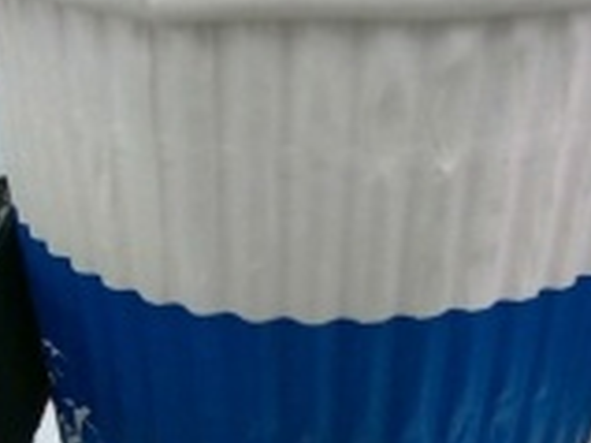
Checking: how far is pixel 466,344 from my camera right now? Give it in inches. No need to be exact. 3 inches
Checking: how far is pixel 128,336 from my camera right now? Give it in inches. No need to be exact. 3 inches
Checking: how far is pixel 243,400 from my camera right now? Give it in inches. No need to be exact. 3 inches
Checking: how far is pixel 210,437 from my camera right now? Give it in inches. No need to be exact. 3 inches
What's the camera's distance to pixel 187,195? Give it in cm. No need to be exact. 6 centimeters
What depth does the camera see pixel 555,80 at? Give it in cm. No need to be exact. 6 centimeters
